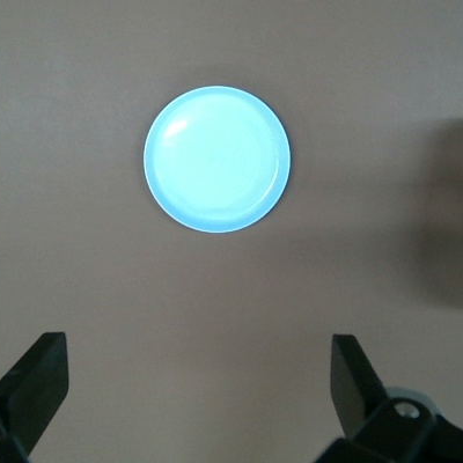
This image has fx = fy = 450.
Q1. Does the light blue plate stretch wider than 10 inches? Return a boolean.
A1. false

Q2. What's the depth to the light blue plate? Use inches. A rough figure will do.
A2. 23 inches

